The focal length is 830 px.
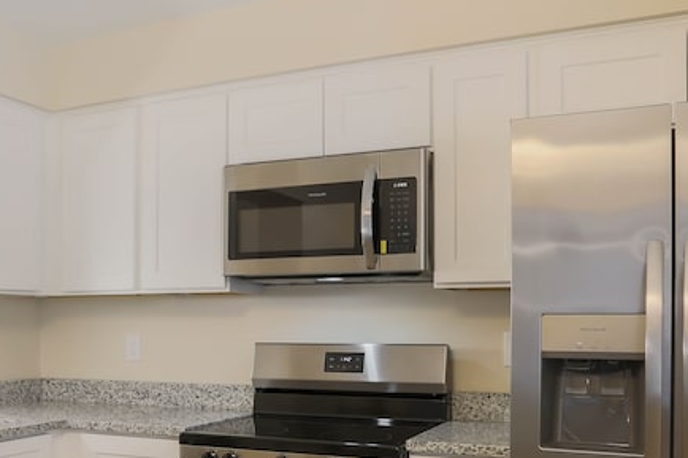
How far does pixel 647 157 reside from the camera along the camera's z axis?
238 cm

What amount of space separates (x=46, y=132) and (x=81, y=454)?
1.51 metres

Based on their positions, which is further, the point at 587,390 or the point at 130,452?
the point at 130,452

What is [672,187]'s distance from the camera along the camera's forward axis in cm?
236

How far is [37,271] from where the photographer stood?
11.6 feet

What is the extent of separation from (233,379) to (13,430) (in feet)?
3.41

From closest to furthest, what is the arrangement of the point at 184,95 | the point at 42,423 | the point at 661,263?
the point at 661,263
the point at 42,423
the point at 184,95

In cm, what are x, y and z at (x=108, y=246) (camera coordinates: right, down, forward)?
(-103, 7, 355)

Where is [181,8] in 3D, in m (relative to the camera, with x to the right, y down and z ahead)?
(-0.67, -0.87, 3.44)

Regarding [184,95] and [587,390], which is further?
[184,95]

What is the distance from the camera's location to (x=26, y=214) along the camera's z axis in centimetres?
349

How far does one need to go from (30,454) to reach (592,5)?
8.08 feet

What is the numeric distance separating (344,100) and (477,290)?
0.86 metres

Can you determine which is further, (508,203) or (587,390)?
(508,203)

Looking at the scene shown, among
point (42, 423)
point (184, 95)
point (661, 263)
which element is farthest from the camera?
point (184, 95)

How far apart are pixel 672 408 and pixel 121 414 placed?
2.13m

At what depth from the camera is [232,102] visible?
11.2 feet

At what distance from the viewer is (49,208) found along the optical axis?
365cm

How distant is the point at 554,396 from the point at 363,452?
1.95 ft

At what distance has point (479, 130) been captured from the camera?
3.09m

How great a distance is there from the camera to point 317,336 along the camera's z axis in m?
3.43

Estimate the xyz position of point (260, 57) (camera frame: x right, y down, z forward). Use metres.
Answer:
(-0.34, -0.66, 3.39)

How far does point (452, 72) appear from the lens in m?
3.15
